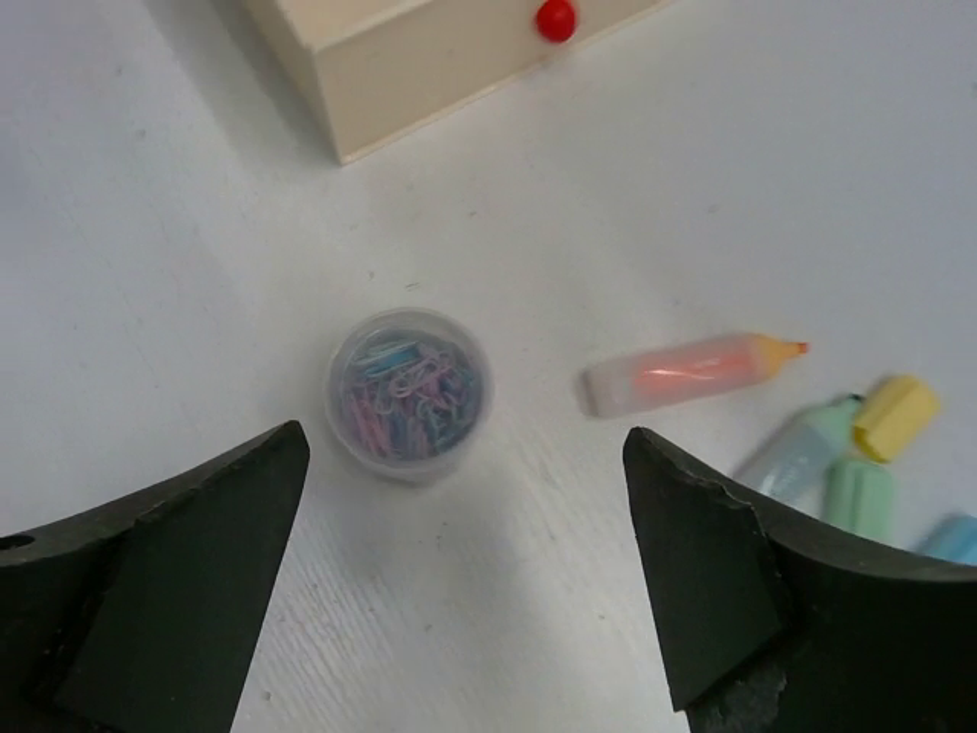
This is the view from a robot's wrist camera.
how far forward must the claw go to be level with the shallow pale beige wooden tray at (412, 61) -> 168 mm
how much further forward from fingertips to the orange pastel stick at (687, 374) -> 83 mm
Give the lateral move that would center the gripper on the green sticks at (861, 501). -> 164 mm to the right
